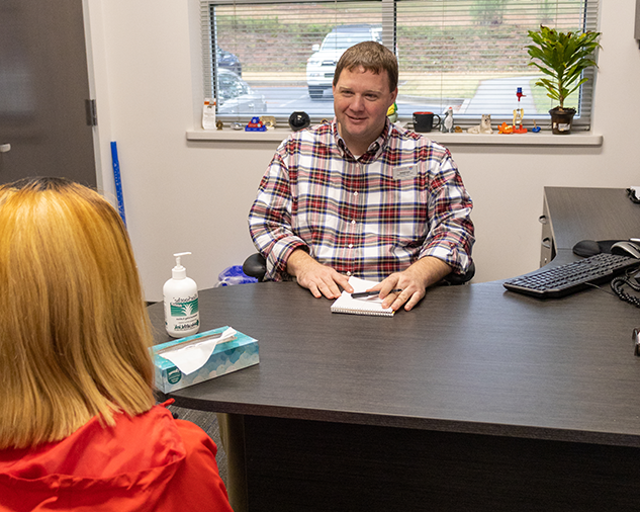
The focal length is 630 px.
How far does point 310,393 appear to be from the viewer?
1.09 metres

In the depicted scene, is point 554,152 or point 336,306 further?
point 554,152

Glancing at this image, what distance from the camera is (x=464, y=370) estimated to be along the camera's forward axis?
117 cm

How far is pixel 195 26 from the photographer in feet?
11.2

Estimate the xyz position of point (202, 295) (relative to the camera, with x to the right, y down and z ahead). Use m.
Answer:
(-0.30, 0.10, 1.61)

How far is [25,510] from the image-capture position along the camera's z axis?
65cm

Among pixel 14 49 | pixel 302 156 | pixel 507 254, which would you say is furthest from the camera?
pixel 507 254

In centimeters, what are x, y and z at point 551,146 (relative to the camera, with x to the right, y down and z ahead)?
(115, -55, 313)

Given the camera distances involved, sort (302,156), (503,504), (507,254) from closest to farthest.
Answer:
(503,504) < (302,156) < (507,254)

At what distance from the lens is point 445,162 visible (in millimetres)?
2123

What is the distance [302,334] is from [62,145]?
2.31m

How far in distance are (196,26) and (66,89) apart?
78cm

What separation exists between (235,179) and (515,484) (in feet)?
8.33

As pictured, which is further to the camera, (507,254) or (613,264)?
(507,254)

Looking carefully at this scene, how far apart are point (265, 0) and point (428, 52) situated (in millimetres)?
943

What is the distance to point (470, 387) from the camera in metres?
1.10

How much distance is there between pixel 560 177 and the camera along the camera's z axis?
10.3 ft

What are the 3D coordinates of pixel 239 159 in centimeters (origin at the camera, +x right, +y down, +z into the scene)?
(-45, -53, 347)

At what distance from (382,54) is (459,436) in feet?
4.24

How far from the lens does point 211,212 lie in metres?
3.58

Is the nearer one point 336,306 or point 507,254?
point 336,306

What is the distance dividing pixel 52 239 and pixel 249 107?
3085mm

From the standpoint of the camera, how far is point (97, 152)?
11.4ft
